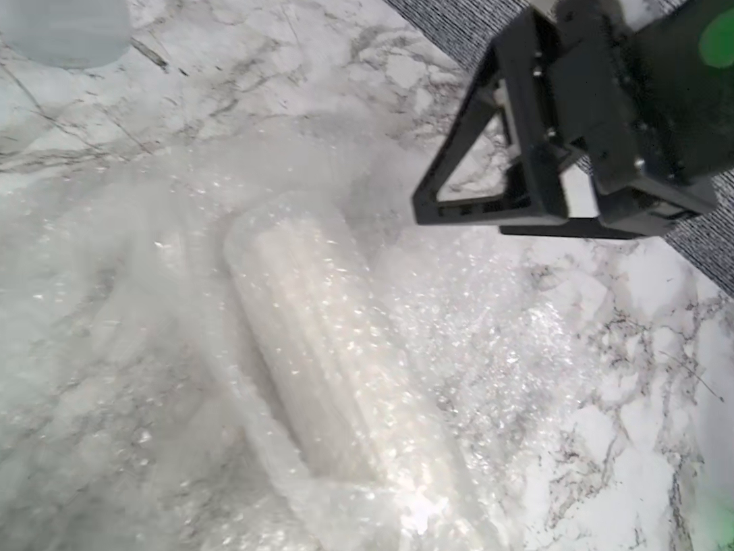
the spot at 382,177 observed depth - 14.7 in
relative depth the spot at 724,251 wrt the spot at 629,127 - 13.8 in
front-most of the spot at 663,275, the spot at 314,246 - The spot at 314,246
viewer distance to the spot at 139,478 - 8.1 in
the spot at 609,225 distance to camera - 6.8 in
